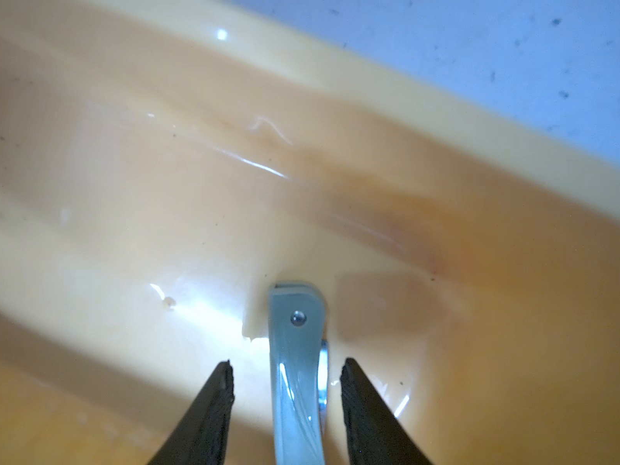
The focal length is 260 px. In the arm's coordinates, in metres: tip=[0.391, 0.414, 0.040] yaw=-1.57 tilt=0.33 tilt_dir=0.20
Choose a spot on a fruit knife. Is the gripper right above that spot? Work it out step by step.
Fruit knife: at (295, 363)
Going straight down, the gripper lands at: (285, 372)
Error right in the image ≈ 0.004 m
Error up in the image ≈ 0.003 m
Image right, in the arm's axes = (cos(yaw), sin(yaw)) = (cos(-1.57), sin(-1.57)) = (0.001, -1.000)
Image up, in the arm's axes = (-sin(yaw), cos(yaw)) = (1.000, 0.001)
Move = error right · image right + error up · image up = 0.004 · (0.001, -1.000) + 0.003 · (1.000, 0.001) = (0.003, -0.004) m
Target = tip + move = (0.391, 0.414) + (0.003, -0.004) = (0.394, 0.410) m
Length of the move = √(0.003² + (-0.004)²) = 0.005 m
Lined up (within 0.02 m)? 0.005 < 0.02, so yes
